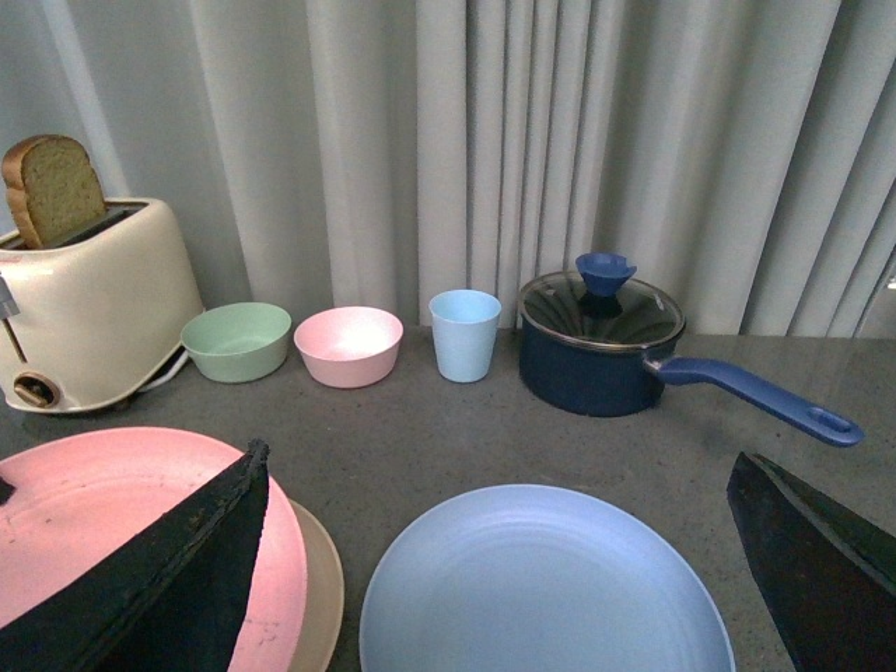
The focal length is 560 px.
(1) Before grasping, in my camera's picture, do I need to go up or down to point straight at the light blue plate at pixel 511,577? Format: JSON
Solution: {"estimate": "down"}
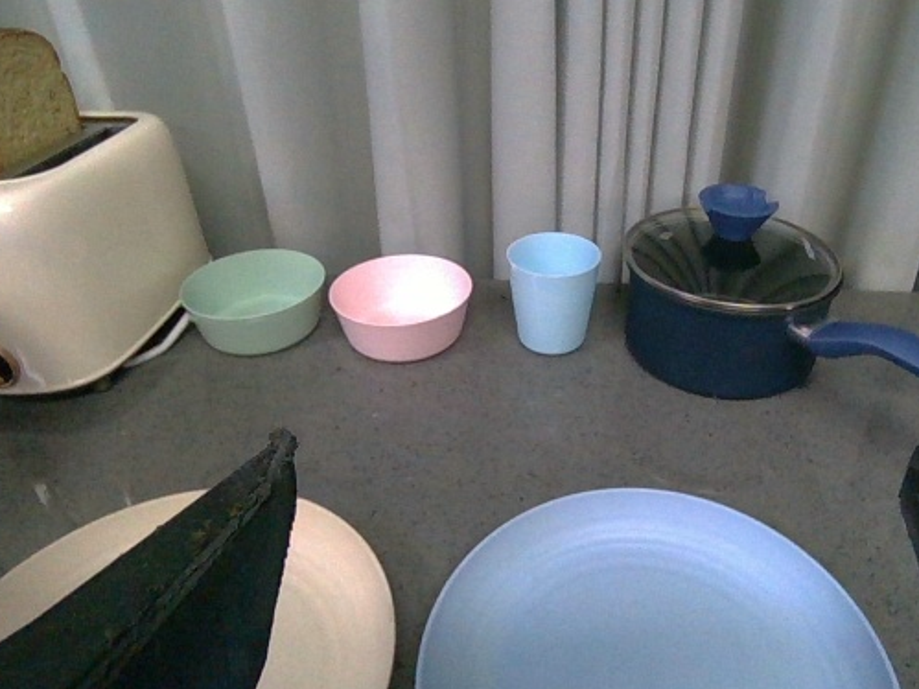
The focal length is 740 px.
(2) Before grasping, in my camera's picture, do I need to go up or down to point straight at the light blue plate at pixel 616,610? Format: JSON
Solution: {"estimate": "down"}
